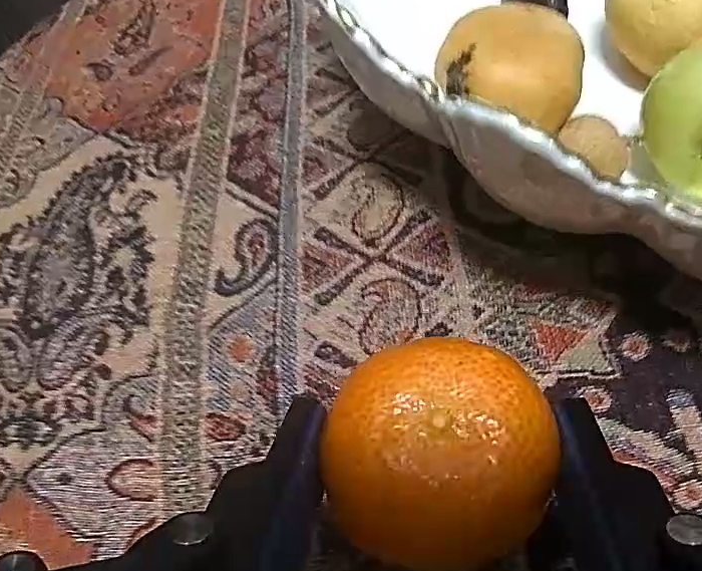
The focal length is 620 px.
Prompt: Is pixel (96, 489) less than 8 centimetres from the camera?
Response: nope

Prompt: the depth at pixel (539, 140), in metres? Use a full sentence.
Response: Pixel (539, 140) is at a depth of 0.112 metres.

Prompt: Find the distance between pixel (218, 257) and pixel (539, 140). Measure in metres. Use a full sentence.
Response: distance from pixel (218, 257) to pixel (539, 140) is roughly 0.115 metres

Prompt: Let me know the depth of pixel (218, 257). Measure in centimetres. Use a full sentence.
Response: The distance between the lens and pixel (218, 257) is 19.4 centimetres.

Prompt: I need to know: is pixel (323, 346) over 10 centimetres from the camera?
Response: yep

